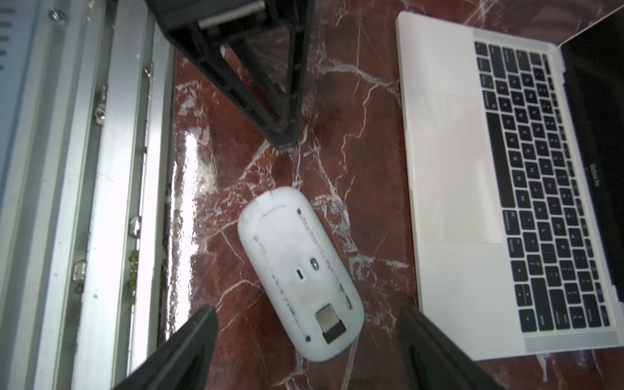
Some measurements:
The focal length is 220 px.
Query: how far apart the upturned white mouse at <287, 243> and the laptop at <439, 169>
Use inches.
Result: 6.0 in
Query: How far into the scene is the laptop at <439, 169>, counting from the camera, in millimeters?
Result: 200 mm
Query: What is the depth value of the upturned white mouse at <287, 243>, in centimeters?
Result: 14.5 cm
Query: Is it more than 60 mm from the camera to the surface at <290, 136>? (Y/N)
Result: Y
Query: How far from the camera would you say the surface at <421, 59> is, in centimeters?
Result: 22.2 cm
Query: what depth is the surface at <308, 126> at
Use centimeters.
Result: 19.3 cm
